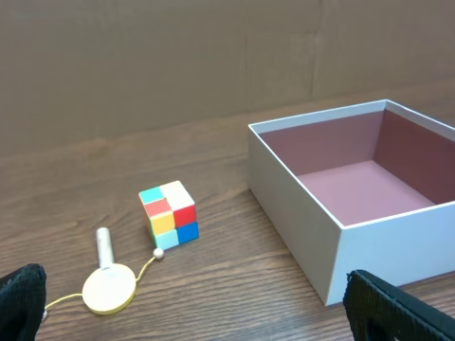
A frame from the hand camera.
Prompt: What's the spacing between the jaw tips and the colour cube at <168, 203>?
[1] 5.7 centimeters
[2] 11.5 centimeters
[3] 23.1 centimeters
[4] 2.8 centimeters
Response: 3

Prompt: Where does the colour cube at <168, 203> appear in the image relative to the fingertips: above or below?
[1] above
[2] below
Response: 1

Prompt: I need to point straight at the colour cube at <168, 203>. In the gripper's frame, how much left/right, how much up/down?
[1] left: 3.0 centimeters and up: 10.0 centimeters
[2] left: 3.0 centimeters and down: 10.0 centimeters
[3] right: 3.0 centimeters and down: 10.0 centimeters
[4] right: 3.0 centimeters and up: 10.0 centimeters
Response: 2

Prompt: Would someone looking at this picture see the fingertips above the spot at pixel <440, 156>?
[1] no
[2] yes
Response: 1

